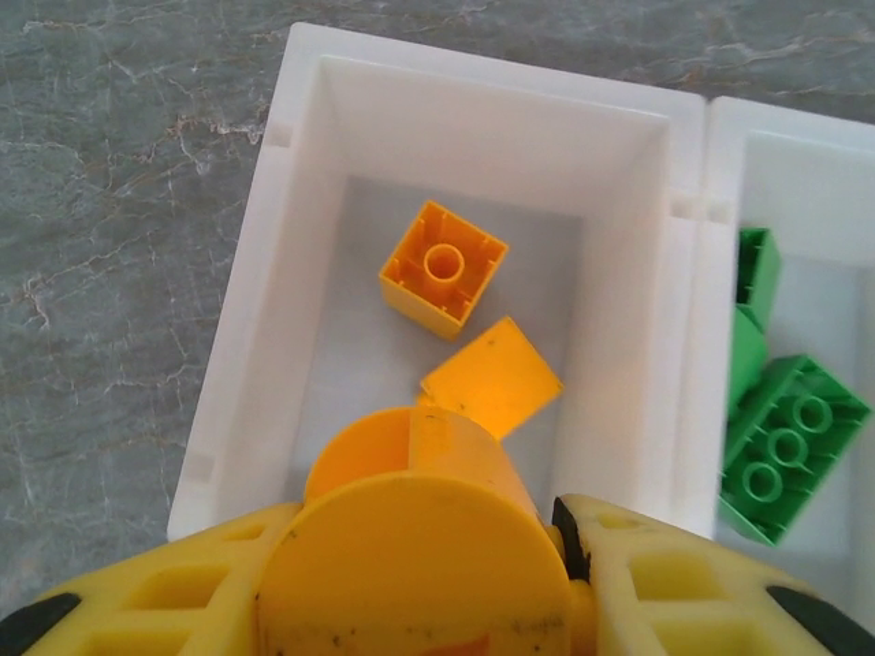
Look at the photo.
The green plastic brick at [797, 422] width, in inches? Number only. 1.4
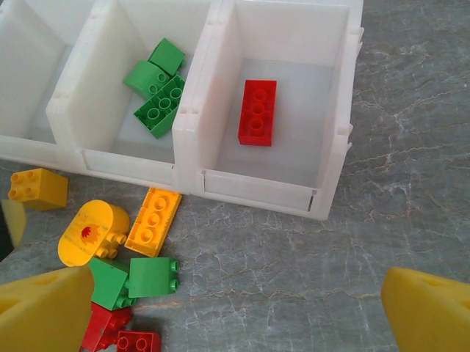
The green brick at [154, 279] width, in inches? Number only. 1.6
